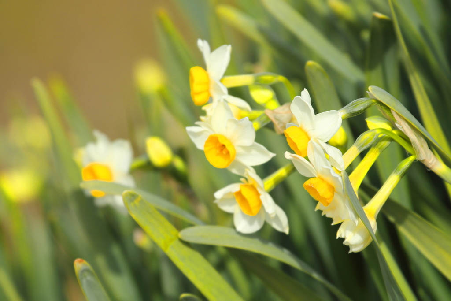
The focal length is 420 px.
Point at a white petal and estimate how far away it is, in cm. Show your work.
Position in the image: (253, 154)
Edge pixels: (236, 153), (275, 155)
Size in pixels = sqrt((275 - 236)**2 + (155 - 153)**2) = 39 px
Physical size ~ 1.5 cm
Depth = focal length * physical size / size in pixels = 420 * 1.5 / 39 = 16.2 cm
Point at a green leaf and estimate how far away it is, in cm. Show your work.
Position in the image: (146, 197)
Edge pixels: (82, 182), (203, 222)
Size in pixels = sqrt((203 - 82)**2 + (222 - 182)**2) = 127 px
Physical size ~ 5.9 cm
Depth = focal length * physical size / size in pixels = 420 * 5.9 / 127 = 19.5 cm
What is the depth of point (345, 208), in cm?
14.7
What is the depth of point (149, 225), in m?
0.18
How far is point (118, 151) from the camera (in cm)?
24.3
